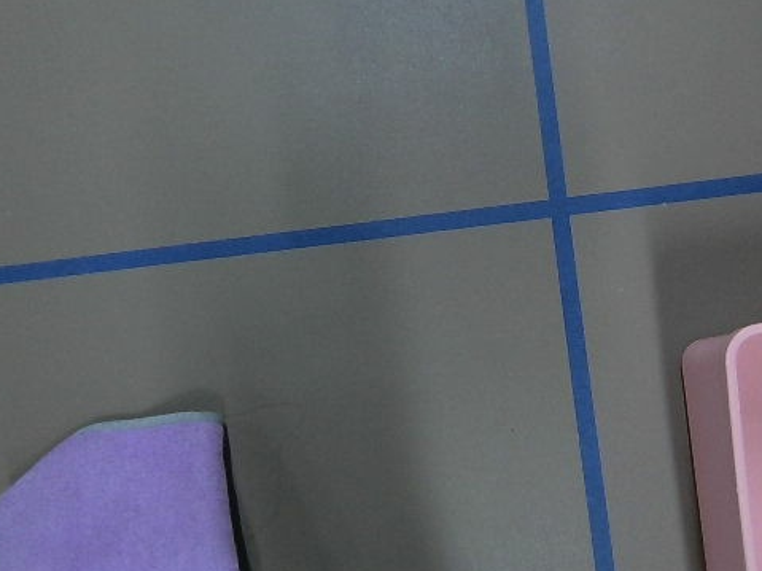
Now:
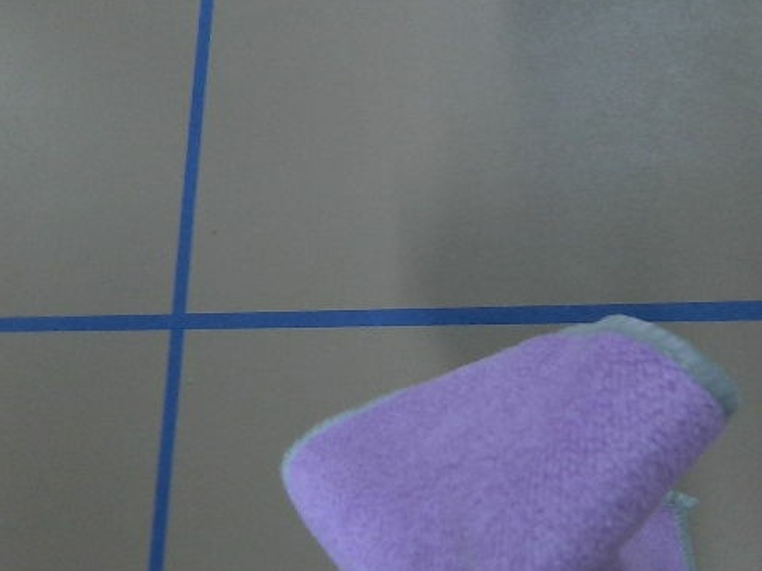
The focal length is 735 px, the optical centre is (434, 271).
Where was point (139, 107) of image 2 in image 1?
out of view
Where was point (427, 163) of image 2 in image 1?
[129, 103]
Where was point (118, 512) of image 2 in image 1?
out of view
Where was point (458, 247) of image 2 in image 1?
[169, 187]
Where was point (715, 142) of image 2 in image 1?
[403, 67]
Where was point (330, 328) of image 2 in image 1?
[44, 282]
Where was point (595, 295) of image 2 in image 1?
[305, 221]
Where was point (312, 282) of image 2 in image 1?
[20, 237]
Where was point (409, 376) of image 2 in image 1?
[132, 320]
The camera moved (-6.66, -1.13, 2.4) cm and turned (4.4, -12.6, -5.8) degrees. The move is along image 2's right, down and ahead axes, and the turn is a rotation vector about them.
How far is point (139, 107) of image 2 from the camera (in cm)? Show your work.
Match in image 1: out of view, so can't triangulate
Depth by eye: about 50.1 cm
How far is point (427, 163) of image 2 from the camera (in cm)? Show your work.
Match in image 1: (129, 103)
Lens distortion: small
Corrected for the turn = (129, 103) rotated by (-4.4, 12.6, 5.8) degrees = (322, 150)
Parallax in x = 322 - 427 = -105 px
Pixels from centre = 322 - 434 = -112 px
Depth = (focal length * move right - pixels from centre * move ahead) / parallax = (735 * (-6.66) - (-112) * 2.4) / (-105) = (-4895.1 - (-268.8)) / (-105) = -4626.3 / (-105) = 44.1 cm
